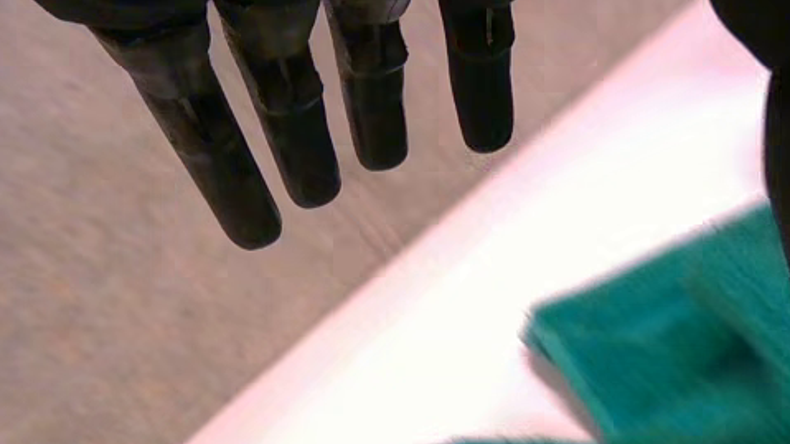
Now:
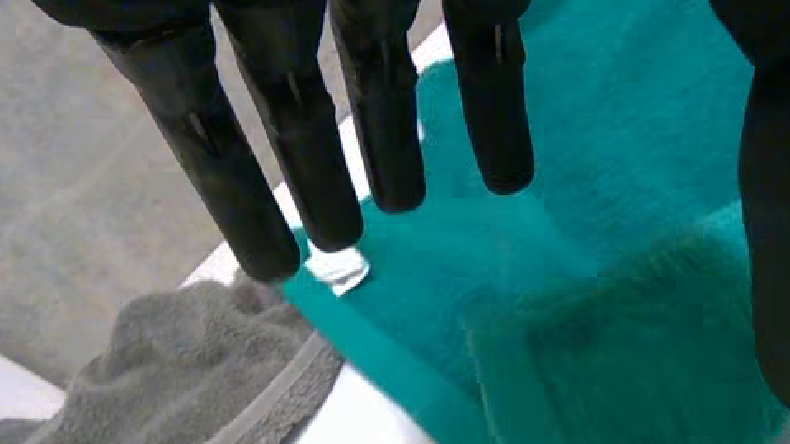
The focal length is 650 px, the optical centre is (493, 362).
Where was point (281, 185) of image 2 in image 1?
[210, 424]
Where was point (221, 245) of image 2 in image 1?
out of view
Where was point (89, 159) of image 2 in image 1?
[31, 405]
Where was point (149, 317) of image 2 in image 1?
out of view
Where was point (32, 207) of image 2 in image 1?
out of view
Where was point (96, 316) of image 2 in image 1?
out of view
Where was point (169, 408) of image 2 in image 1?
out of view
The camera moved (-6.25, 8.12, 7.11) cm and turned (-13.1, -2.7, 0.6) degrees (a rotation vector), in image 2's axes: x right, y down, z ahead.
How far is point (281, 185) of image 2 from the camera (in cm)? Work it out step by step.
In image 1: (210, 424)
Lens distortion: small
With the camera's turn undone = (210, 424) rotated by (13.1, 2.7, -0.6) degrees = (245, 278)
Shift in y = 278 − 185 = 93 px
Pixels from centre = 278 − 362 = -84 px
Depth = (focal length × move down − pixels from centre × move ahead) / shift = (650 × 8.12 − (-84) × 7.11) / 93 = (5278 − (-597.24)) / 93 = 5875.24 / 93 = 63.2 cm
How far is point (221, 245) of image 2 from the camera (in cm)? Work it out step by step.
In image 1: out of view, so can't triangulate
Depth by eye ≈ 63.7 cm
